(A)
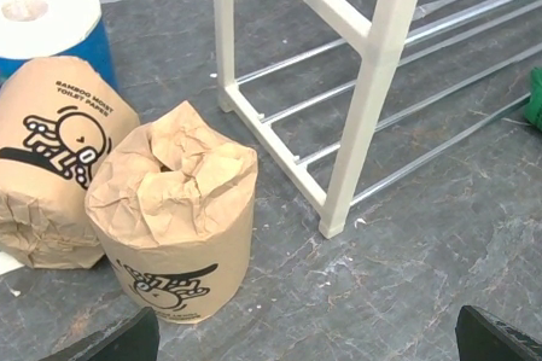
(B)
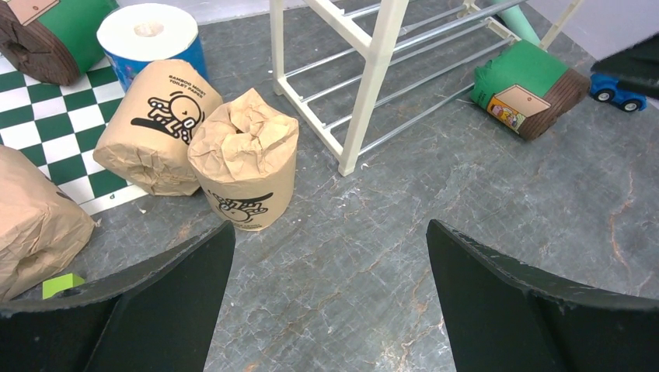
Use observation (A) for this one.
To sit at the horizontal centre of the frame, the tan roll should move right.
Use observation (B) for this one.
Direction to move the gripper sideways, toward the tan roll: left.
